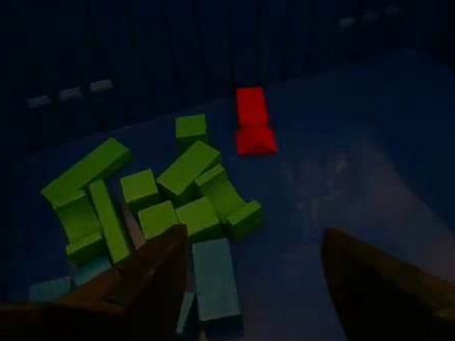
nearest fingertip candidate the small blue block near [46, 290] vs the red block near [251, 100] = The small blue block.
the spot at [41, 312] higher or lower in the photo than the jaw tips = Lower.
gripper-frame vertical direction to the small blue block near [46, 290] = Down.
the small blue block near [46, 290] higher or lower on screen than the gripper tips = Lower.
